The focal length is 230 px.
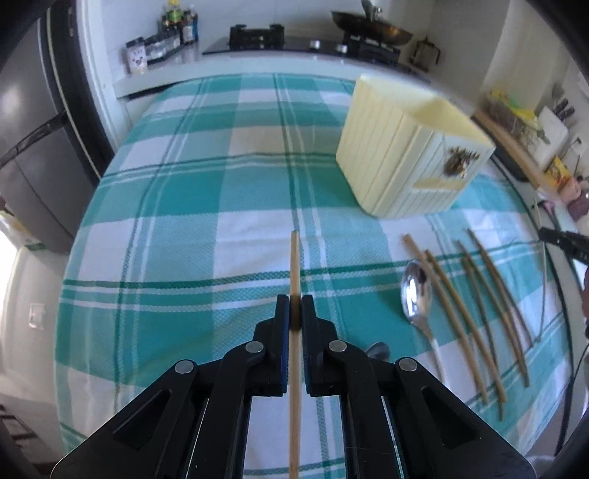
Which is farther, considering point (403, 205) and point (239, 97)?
point (239, 97)

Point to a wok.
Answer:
(372,27)

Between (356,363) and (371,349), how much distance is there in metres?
0.11

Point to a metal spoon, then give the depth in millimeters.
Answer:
(416, 290), 192 millimeters

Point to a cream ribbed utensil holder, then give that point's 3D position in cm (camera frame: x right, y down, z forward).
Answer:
(409,155), at (10.7, -8.2, 17.9)

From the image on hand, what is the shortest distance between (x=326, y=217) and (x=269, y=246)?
72 millimetres

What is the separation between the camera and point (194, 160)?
27.7 centimetres

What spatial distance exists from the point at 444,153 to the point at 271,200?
19.4cm

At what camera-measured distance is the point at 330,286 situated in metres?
0.21

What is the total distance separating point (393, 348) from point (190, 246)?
0.22m

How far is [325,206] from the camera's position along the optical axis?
25.5 cm

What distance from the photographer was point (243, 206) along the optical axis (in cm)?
24.3

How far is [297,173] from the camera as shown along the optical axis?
27.9 centimetres

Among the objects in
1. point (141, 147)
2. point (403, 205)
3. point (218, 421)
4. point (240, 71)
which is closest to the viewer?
point (218, 421)

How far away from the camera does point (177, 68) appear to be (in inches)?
15.70

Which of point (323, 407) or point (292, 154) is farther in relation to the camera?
point (292, 154)

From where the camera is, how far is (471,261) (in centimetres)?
23.6

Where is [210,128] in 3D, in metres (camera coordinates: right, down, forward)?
(-0.134, -0.189, 0.322)

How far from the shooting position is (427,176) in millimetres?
206

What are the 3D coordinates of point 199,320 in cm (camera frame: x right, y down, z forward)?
(-8.0, 6.5, 17.7)

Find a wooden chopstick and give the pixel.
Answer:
(294, 265)
